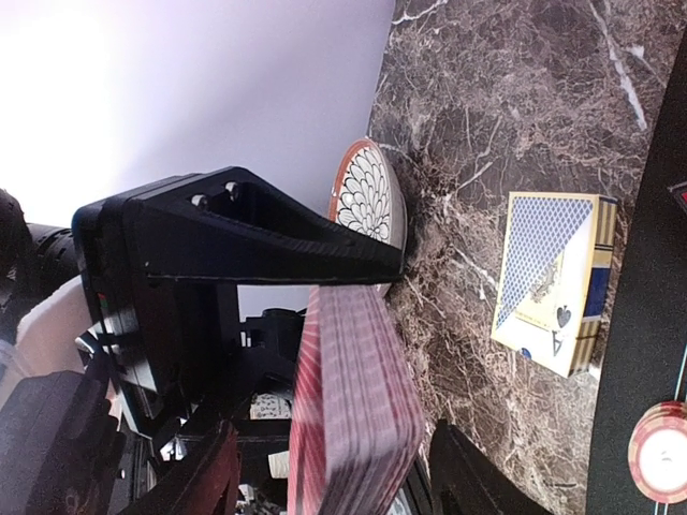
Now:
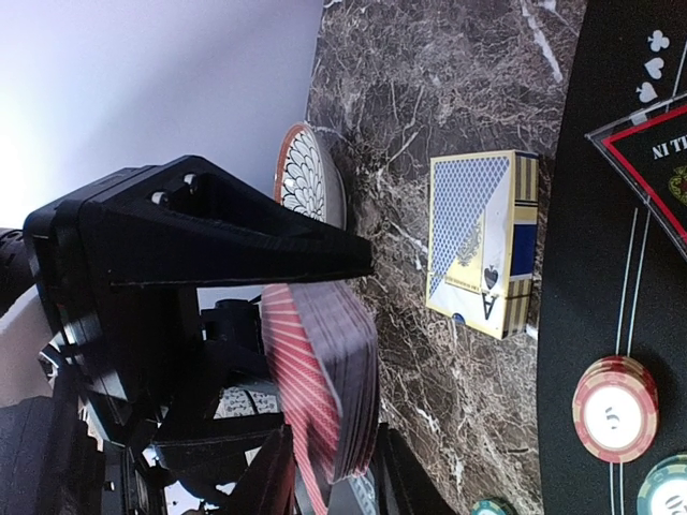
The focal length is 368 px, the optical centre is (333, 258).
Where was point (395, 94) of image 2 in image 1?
[469, 121]
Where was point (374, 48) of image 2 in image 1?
[448, 71]
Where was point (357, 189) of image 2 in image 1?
[421, 211]
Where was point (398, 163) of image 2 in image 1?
[469, 191]
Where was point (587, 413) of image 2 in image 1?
[642, 454]
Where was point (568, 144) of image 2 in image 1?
[649, 193]
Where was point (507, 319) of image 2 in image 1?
[575, 358]
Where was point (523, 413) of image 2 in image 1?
[575, 449]
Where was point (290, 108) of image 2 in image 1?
[350, 122]
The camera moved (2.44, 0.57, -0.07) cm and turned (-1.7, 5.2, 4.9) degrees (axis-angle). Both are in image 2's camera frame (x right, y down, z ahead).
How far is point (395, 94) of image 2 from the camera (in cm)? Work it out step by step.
Same point in image 1: (469, 121)
Lens distortion: too large to triangulate
Estimated depth ≈ 26.9 cm
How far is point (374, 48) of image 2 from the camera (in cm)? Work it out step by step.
Same point in image 1: (448, 71)
Lens distortion: too large to triangulate
Estimated depth ≈ 29.0 cm
